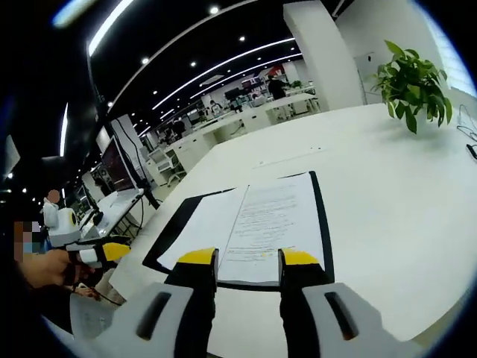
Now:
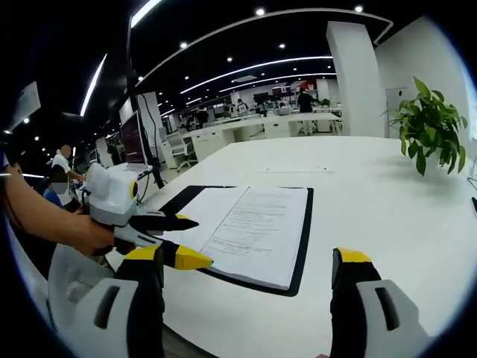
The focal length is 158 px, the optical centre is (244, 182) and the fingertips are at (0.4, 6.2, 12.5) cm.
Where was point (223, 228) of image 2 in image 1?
[236, 236]
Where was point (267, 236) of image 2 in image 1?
[286, 233]
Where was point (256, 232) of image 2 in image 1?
[271, 231]
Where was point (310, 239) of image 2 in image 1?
[329, 223]
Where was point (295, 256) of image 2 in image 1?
[321, 246]
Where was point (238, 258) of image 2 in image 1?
[261, 264]
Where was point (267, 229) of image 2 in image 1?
[282, 225]
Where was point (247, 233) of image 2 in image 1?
[263, 235]
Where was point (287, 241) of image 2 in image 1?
[307, 232]
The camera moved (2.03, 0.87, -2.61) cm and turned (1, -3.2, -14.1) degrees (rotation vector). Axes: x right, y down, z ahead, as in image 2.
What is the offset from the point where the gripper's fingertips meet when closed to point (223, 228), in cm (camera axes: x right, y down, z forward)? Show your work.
In image 1: (236, 236)
Lens distortion: small
With the camera's turn undone = (236, 236) rotated by (-1, 3.2, 14.1) degrees = (231, 236)
Disparity in x = 231 - 223 = 8 px, too small to triangulate
Depth by eye: about 34.7 cm
Right of the camera: about -4.9 cm
Down from the camera: about 10.5 cm
From the fingertips = (right, down, depth) - fingertips = (-4.9, 10.5, 34.7) - (0.4, 6.2, 12.5) = (-5.3, 4.3, 22.2) cm
Between the fingers? no
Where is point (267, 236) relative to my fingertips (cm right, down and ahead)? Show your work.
In image 1: (286, 233)
Lens distortion: small
With the camera's turn undone = (286, 233) rotated by (-1, 3.2, 14.1) degrees = (281, 247)
Disparity in x = 281 - 267 = 14 px
Pixels from centre = 281 - 244 = 37 px
Depth = (focal length * move right - pixels from centre * move ahead) / disparity = (158 * 2.03 - 37 * (-2.61)) / 14 = (320.74 - (-96.57)) / 14 = 417.31 / 14 = 29.8 cm
Right of the camera: about 4.6 cm
Down from the camera: about 10.8 cm
From the fingertips = (right, down, depth) - fingertips = (4.6, 10.8, 29.8) - (0.4, 6.2, 12.5) = (4.2, 4.6, 17.3) cm
Between the fingers? no
